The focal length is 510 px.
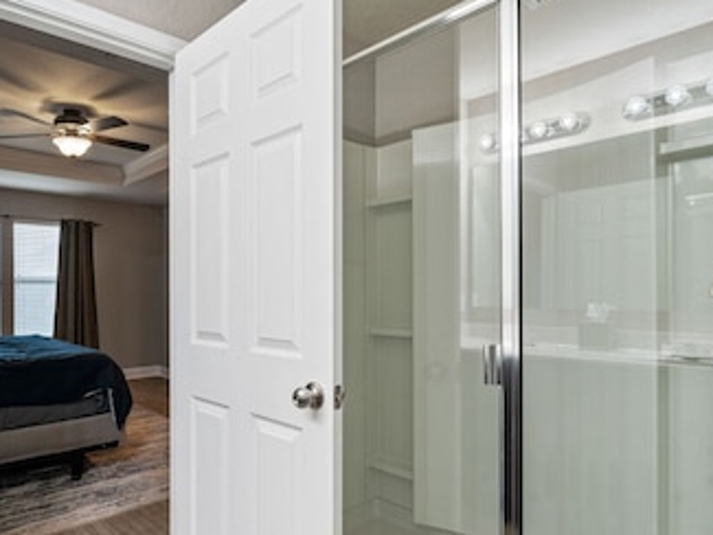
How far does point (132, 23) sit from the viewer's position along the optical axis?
5.50 ft

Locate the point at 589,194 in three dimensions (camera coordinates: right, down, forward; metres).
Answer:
(0.78, -0.25, 1.99)

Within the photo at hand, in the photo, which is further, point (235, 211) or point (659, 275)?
point (659, 275)

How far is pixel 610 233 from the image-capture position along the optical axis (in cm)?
197

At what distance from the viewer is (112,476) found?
3.01 m

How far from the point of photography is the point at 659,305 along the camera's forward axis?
6.22ft

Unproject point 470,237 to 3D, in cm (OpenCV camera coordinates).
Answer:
(42, -11, 215)

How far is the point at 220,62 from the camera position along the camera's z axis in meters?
1.62

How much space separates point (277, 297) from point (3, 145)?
4.34 metres

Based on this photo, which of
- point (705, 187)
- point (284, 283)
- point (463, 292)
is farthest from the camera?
point (463, 292)

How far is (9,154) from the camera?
435 cm

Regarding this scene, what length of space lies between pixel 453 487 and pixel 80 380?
2.42 meters

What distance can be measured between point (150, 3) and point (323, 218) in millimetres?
1142

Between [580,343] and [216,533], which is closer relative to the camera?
[216,533]

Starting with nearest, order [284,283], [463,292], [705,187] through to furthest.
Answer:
[284,283] → [705,187] → [463,292]

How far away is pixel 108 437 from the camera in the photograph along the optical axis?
10.5 feet

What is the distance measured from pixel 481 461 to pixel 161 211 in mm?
6073

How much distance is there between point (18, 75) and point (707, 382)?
147 inches

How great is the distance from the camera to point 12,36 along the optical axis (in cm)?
219

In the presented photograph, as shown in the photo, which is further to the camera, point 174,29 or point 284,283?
point 174,29

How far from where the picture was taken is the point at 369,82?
2306 millimetres

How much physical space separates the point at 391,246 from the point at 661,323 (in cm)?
105

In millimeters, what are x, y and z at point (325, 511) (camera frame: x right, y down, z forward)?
(-91, 603, 1242)
